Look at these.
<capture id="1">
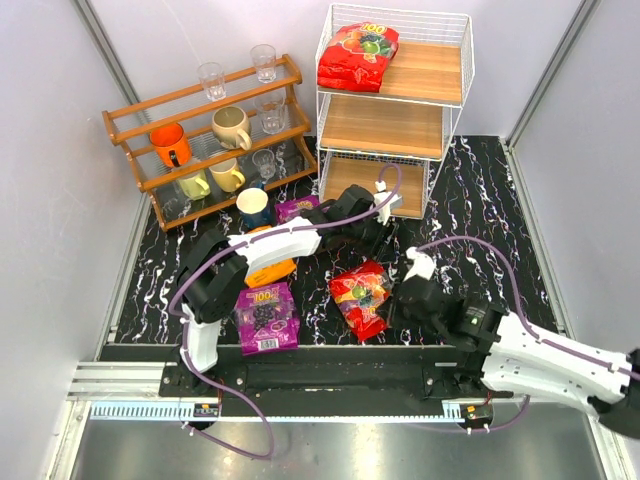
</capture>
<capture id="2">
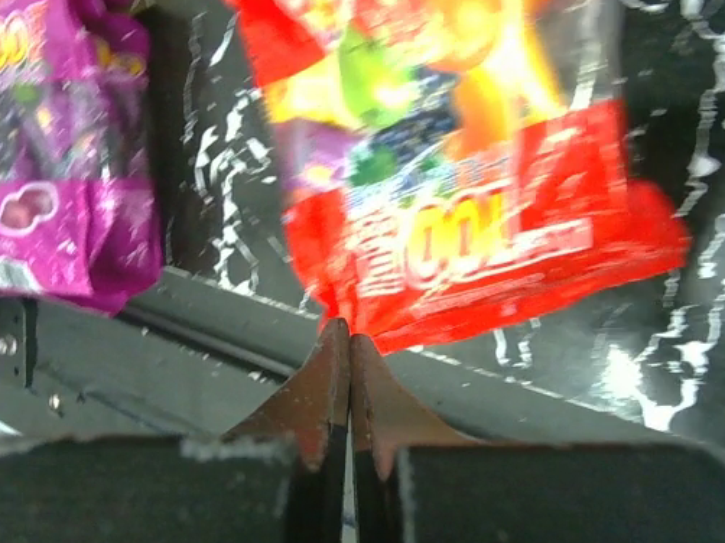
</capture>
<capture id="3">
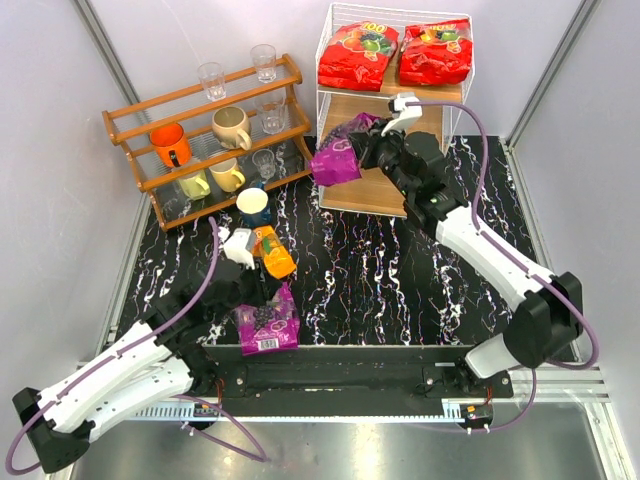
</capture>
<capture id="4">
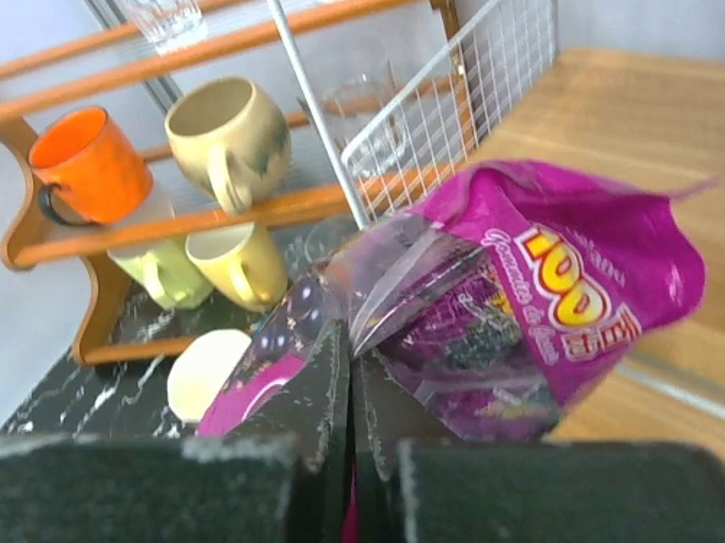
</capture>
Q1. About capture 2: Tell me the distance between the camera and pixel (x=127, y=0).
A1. 0.309 m

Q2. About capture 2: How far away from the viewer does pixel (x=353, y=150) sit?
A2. 0.195 m

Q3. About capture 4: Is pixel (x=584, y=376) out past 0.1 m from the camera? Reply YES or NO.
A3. YES

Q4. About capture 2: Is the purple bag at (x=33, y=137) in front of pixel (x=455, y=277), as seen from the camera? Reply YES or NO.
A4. NO

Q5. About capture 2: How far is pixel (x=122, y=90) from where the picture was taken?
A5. 0.290 m

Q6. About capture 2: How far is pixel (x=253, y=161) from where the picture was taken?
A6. 0.291 m

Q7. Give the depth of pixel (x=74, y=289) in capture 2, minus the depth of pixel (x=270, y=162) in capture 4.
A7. -0.188 m

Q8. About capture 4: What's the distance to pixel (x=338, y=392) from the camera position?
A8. 0.098 m

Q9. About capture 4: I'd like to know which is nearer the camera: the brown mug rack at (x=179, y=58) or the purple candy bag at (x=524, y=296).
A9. The purple candy bag

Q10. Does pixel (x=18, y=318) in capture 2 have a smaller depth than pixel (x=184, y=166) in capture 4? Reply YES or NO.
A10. YES

